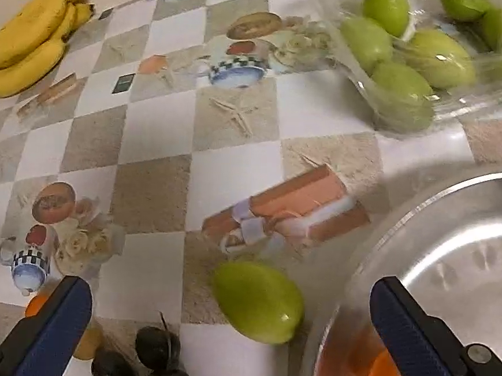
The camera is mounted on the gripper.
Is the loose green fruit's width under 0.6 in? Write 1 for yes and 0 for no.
0
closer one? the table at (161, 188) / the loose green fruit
the loose green fruit
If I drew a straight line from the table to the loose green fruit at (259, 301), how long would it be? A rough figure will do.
5 in
